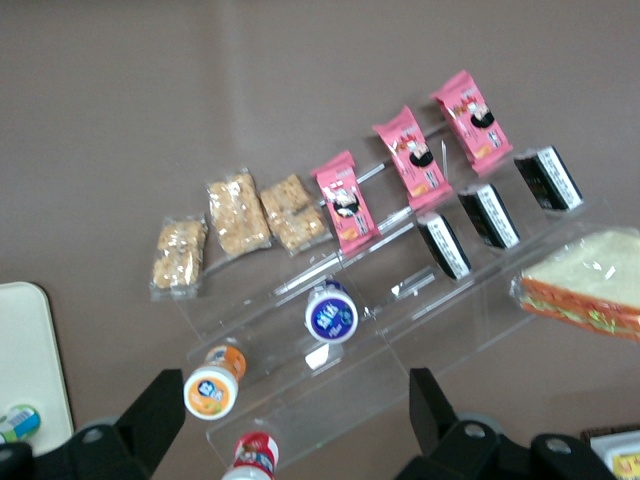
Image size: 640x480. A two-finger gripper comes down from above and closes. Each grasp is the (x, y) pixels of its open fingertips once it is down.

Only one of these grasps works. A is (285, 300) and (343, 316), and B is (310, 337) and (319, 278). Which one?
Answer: B

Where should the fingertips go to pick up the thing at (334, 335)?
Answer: [[297, 315], [364, 306]]

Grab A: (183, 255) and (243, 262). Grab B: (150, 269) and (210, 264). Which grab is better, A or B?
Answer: B

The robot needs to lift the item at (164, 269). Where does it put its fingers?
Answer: [[152, 255], [210, 260]]

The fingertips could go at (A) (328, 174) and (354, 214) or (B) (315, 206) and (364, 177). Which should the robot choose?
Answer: B

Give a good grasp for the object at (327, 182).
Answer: [[321, 212], [367, 194]]

